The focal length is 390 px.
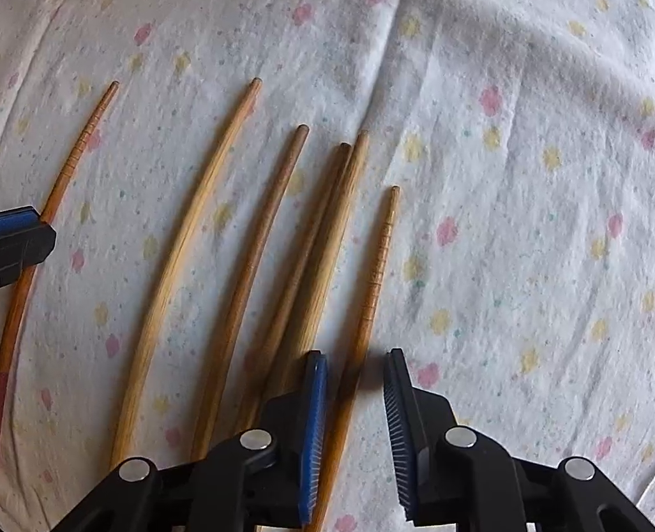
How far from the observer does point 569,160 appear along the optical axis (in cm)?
12.0

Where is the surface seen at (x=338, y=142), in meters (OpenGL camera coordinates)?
(0.003, 0.041, -0.128)

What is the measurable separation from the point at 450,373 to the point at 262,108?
113 millimetres

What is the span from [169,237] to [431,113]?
0.334 ft

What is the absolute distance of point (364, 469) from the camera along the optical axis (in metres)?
0.130

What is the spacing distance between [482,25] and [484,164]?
54mm

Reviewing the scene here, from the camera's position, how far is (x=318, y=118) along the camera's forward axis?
5.04 inches

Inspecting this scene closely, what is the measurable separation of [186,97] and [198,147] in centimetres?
2.2

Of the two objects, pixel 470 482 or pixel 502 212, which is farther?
pixel 502 212

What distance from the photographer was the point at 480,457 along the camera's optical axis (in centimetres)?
6.7

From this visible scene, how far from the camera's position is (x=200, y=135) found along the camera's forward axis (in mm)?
133

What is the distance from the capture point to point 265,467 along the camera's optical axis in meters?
0.074

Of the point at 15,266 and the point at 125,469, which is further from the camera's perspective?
the point at 15,266

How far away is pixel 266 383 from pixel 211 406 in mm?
23

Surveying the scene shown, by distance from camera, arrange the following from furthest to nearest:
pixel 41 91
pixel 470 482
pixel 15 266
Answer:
pixel 41 91 > pixel 15 266 > pixel 470 482

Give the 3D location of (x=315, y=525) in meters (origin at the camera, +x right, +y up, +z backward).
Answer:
(-0.006, -0.102, -0.131)

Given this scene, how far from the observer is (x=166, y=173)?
0.134 meters

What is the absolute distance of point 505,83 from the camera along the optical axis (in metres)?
0.120

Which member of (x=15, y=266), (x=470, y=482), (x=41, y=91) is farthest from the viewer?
(x=41, y=91)

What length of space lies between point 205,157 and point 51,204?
78 mm

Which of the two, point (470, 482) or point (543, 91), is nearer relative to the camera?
point (470, 482)

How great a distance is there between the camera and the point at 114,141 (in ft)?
0.448

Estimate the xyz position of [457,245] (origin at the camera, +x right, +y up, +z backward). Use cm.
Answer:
(4.3, 0.7, -12.5)
